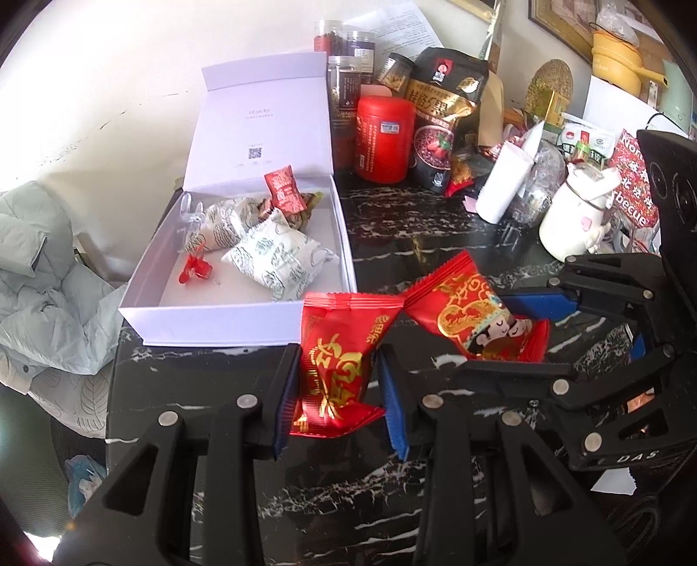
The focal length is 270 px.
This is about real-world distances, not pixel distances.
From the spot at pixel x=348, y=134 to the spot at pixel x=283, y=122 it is 12.5 cm.
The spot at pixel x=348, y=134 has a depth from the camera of 42.8 cm.
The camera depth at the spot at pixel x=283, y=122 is 35.8 cm.
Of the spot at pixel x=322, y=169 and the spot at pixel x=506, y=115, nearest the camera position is the spot at pixel x=322, y=169.
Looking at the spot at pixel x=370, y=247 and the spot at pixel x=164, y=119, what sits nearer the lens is the spot at pixel x=370, y=247.
